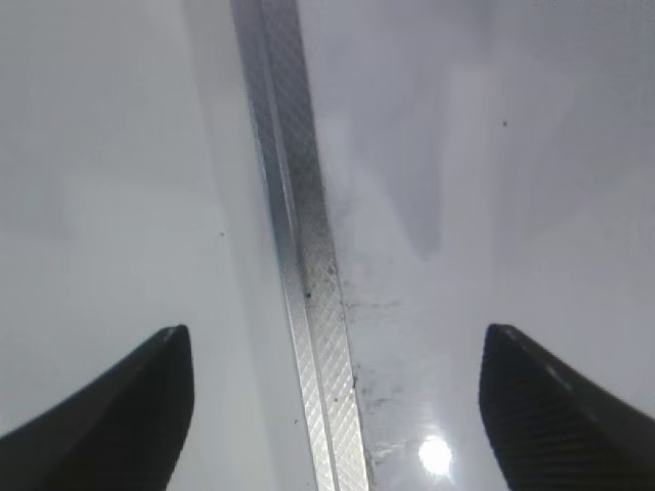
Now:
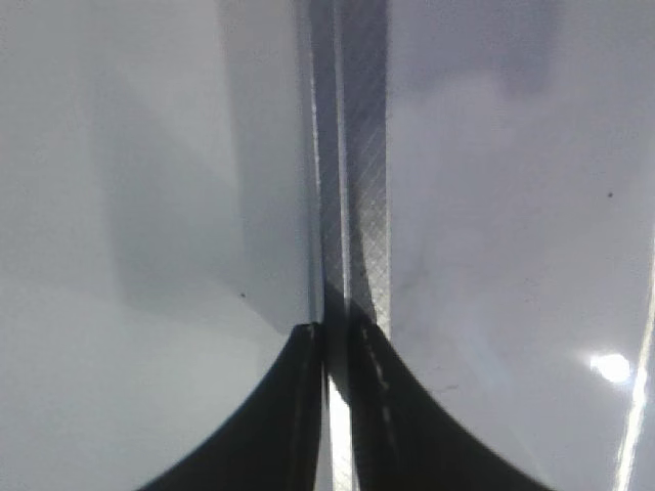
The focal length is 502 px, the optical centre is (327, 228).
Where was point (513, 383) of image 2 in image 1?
[464, 309]
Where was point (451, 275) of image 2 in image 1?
[392, 212]
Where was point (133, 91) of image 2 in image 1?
[131, 82]
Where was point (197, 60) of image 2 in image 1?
[174, 55]
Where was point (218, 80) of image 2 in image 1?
[191, 68]
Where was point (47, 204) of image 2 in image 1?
[77, 171]
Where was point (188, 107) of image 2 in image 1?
[171, 91]
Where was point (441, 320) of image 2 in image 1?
[389, 252]
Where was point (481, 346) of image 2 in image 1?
[428, 275]
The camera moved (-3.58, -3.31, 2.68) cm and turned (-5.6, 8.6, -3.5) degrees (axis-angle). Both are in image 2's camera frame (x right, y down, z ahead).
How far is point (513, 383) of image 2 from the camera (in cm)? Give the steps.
Same point in image 1: (464, 309)
Lens distortion: small
Corrected for the turn = (464, 309) rotated by (5.6, -8.6, 3.5) degrees = (381, 263)
Parallax in x = 381 - 513 = -132 px
Pixels from centre = 381 - 327 = 54 px
Depth = (focal length × move right - pixels from centre × move ahead) / parallax = (502 × (-3.58) - 54 × 2.68) / (-132) = (-1797.16 - 144.72) / (-132) = -1941.88 / (-132) = 14.7 cm
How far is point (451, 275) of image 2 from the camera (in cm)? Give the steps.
Same point in image 1: (392, 212)
Lens distortion: small
Corrected for the turn = (392, 212) rotated by (5.6, -8.6, 3.5) degrees = (319, 165)
Parallax in x = 319 - 451 = -132 px
Pixels from centre = 319 - 327 = -8 px
Depth = (focal length × move right - pixels from centre × move ahead) / parallax = (502 × (-3.58) - (-8) × 2.68) / (-132) = (-1797.16 - (-21.44)) / (-132) = -1775.72 / (-132) = 13.5 cm
